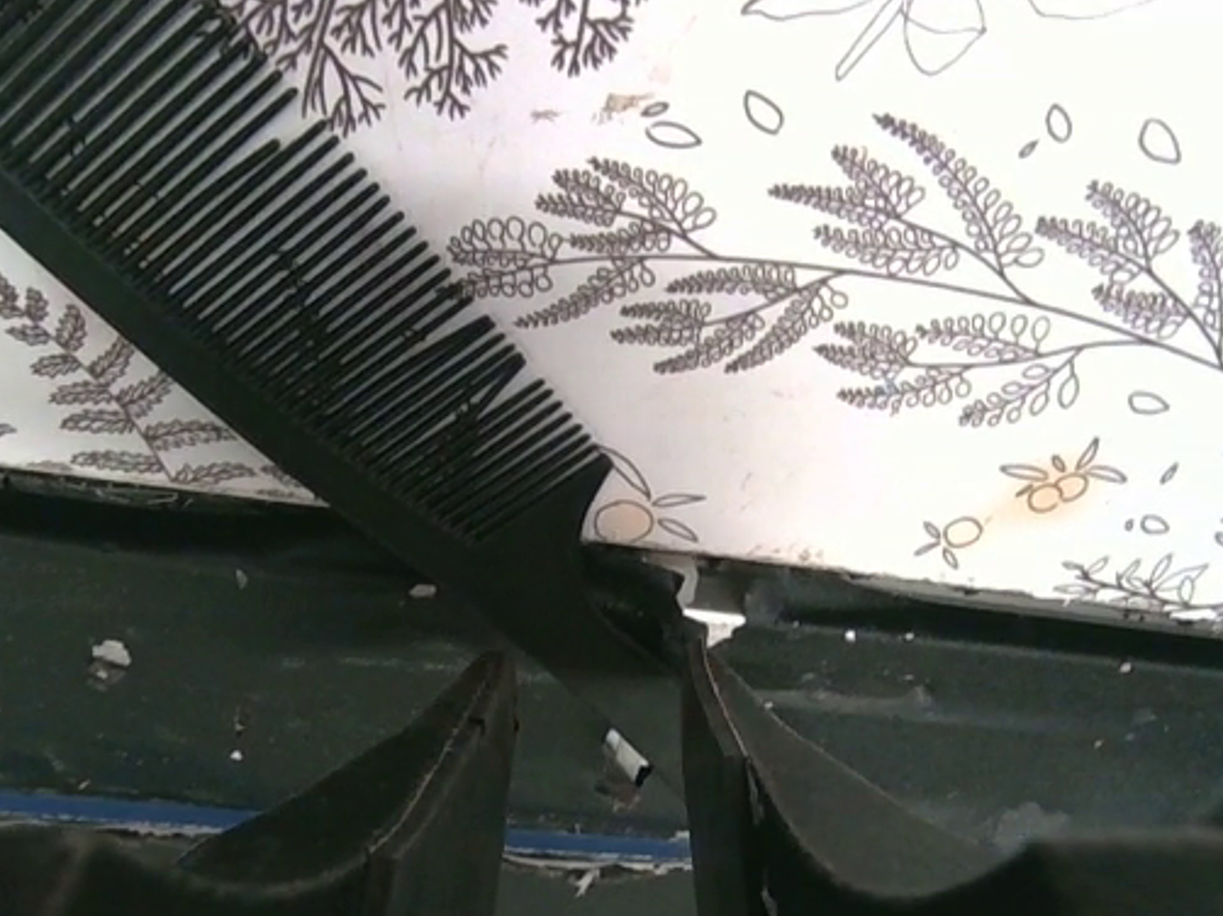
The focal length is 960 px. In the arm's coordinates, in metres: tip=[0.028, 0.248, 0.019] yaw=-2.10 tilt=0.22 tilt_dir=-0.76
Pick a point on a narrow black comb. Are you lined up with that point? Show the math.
Narrow black comb: at (84, 91)
Where the gripper would land: (597, 654)
Gap right in the image ≈ -0.053 m
Gap up in the image ≈ 0.083 m
Image right, in the arm's axes = (cos(yaw), sin(yaw)) = (cos(-2.10), sin(-2.10)) = (-0.505, -0.863)
Image up, in the arm's axes = (-sin(yaw), cos(yaw)) = (0.863, -0.505)
Move = gap right × image right + gap up × image up = -0.053 × (-0.505, -0.863) + 0.083 × (0.863, -0.505) = (0.098, 0.004) m
Goal = tip + move = (0.028, 0.248) + (0.098, 0.004) = (0.126, 0.252) m
Length of the move = √(0.098² + 0.004²) = 0.098 m
Lined up (within 0.02 m)? 0.098 ≥ 0.02, so no
